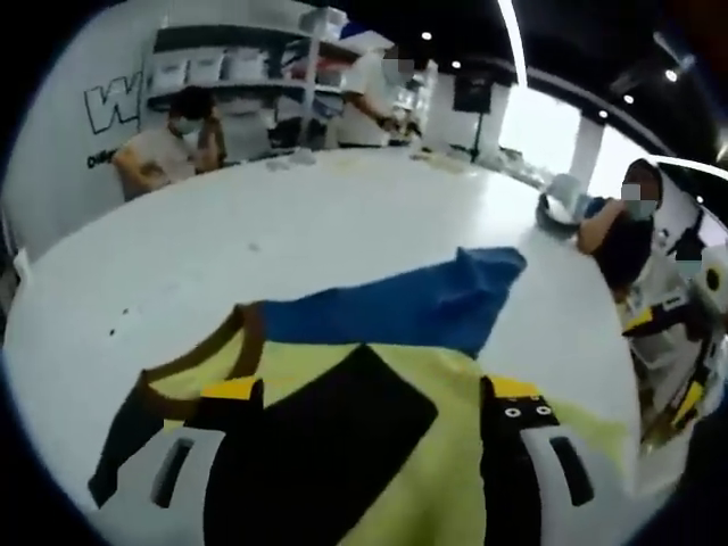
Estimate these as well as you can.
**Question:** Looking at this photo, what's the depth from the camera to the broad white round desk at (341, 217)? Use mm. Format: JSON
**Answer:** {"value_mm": 422}

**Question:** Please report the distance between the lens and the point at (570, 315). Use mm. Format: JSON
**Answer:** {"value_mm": 274}

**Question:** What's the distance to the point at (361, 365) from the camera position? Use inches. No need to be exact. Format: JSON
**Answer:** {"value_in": 7}

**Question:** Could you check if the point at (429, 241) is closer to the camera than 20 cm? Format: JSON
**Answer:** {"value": false}

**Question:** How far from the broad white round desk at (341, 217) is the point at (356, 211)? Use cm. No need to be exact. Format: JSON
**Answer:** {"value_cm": 4}

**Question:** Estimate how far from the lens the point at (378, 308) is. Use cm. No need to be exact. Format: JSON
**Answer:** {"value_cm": 24}

